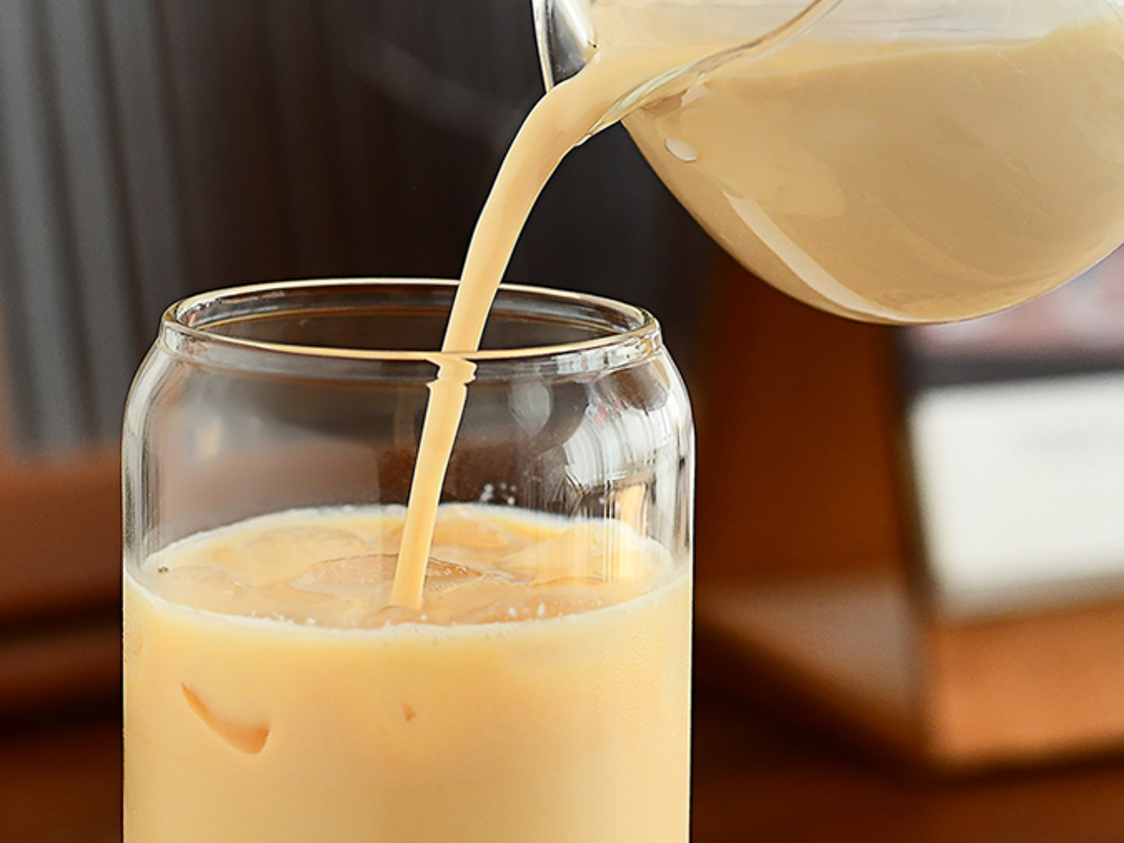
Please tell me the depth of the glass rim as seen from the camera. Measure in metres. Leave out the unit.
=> 0.399
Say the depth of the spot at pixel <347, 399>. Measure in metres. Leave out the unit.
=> 0.357
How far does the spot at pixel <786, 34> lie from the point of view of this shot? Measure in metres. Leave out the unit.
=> 0.343
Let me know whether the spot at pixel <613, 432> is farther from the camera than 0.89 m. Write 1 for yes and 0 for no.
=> 0
